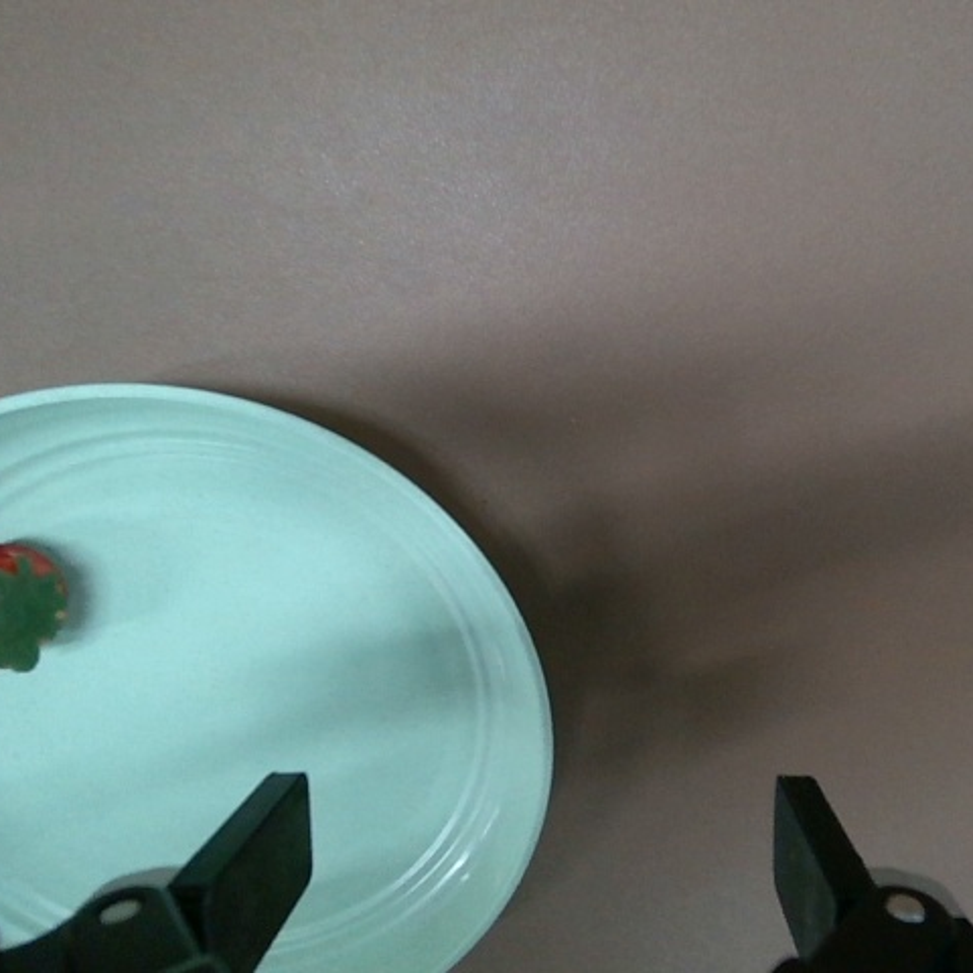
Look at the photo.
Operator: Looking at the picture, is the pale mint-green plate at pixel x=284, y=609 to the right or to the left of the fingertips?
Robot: left
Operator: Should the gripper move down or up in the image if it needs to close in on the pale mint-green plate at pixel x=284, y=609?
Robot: up
